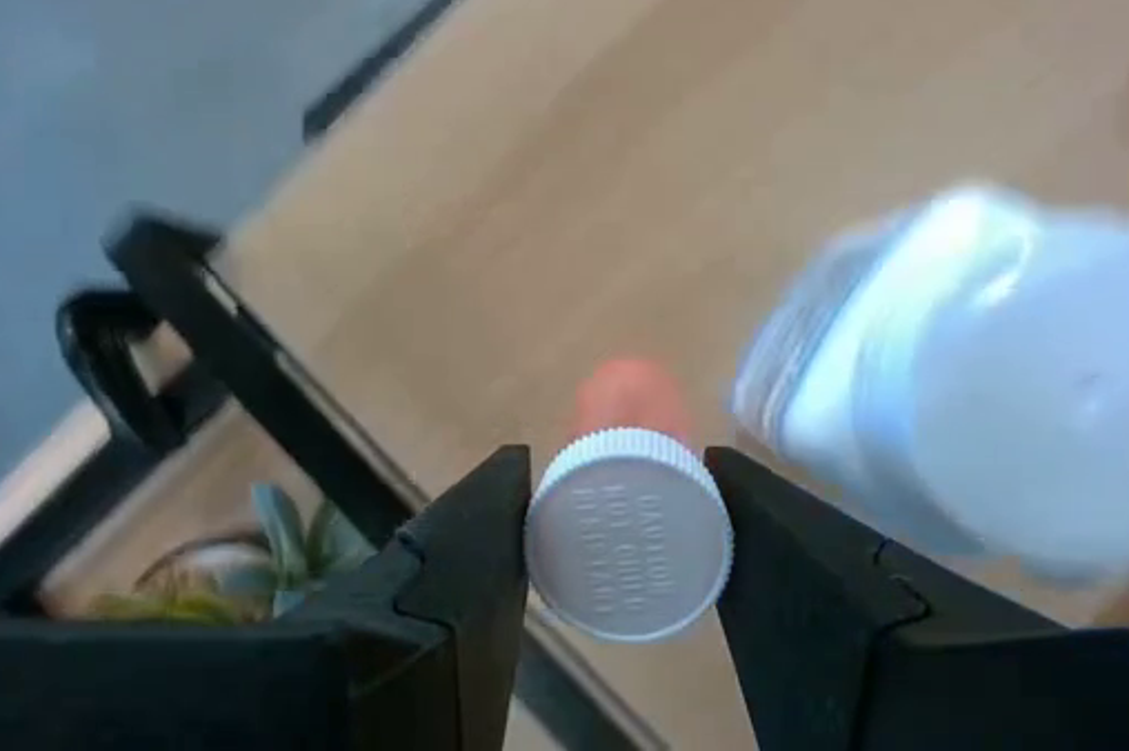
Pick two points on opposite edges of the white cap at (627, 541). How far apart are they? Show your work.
Real span: about 2.6 cm
Edges: (627, 429), (627, 641)
Span in pixels = 641 - 429 = 212 px
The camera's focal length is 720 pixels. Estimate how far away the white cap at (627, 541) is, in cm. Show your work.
Depth = focal length * real span / span in pixels = 720 * 2.6 / 212 = 8.8 cm
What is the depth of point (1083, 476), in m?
0.076
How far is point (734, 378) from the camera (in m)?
0.158
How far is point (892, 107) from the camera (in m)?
0.154
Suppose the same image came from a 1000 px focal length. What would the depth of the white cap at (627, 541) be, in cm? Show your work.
Depth = focal length * real span / span in pixels = 1000 * 2.6 / 212 = 12.3 cm
